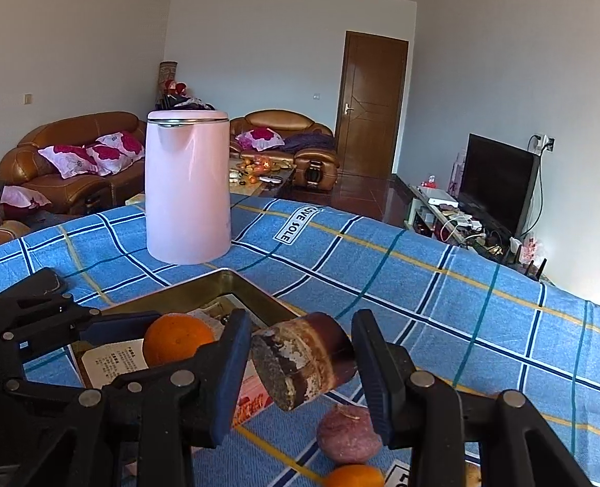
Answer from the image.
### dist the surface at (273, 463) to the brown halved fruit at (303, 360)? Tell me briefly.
I'd say 150 mm.

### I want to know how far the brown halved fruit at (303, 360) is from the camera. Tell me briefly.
107 mm or so.

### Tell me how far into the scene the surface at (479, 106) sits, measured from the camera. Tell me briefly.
I'd estimate 1986 mm.

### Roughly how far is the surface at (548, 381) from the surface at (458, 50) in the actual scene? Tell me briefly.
Best guess: 3010 mm.

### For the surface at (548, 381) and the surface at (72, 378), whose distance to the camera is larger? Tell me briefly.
I think the surface at (548, 381).

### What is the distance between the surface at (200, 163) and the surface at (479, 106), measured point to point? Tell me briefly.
Straight line: 2380 mm.

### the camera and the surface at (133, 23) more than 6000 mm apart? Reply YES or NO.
NO

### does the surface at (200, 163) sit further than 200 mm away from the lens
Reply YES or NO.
YES

